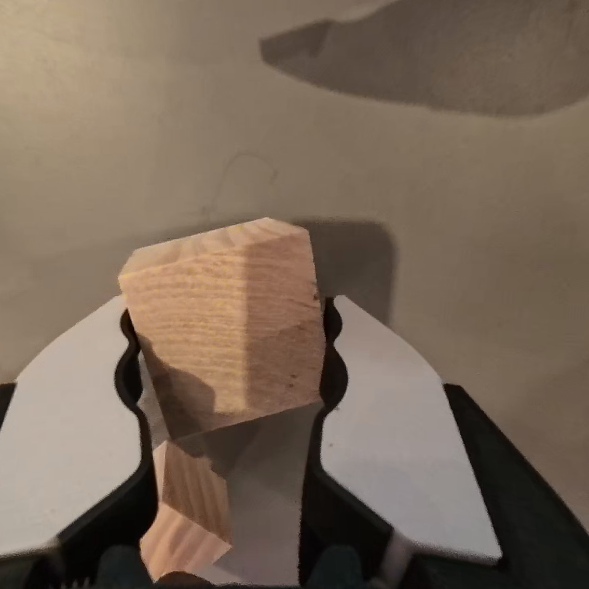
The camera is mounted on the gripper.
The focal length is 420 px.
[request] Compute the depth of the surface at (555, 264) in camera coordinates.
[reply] 202 mm
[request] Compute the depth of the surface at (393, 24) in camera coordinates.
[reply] 156 mm
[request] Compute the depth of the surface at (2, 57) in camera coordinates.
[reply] 128 mm
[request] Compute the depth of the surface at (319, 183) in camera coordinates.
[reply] 166 mm
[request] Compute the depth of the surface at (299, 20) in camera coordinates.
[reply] 148 mm
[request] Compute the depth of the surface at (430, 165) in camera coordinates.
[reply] 174 mm
